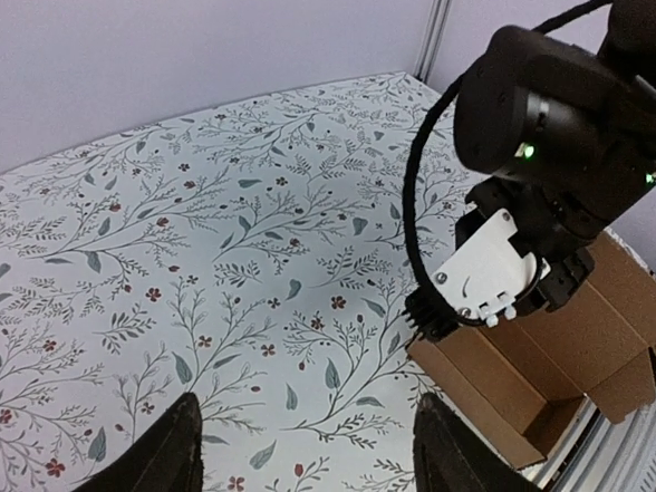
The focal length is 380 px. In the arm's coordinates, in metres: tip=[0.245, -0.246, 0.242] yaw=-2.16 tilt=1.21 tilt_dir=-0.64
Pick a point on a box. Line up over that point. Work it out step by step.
Box: pixel (518, 377)
Spot straight below the gripper: (267, 483)
Error right in the picture ≈ 0.267 m
Error up in the picture ≈ 0.095 m
Picture right, in the arm's axes = (cos(yaw), sin(yaw)) = (cos(-2.16), sin(-2.16)) = (-0.556, -0.831)
Picture up, in the arm's axes = (-sin(yaw), cos(yaw)) = (0.831, -0.556)
Move = error right × picture right + error up × picture up = 0.267 × (-0.556, -0.831) + 0.095 × (0.831, -0.556) = (-0.070, -0.275) m
Target = tip + move = (0.245, -0.246) + (-0.070, -0.275) = (0.175, -0.521) m
Distance to move = √((-0.070)² + (-0.275)²) = 0.284 m
Lined up to begin with (within 0.02 m)? 0.284 ≥ 0.02, so no
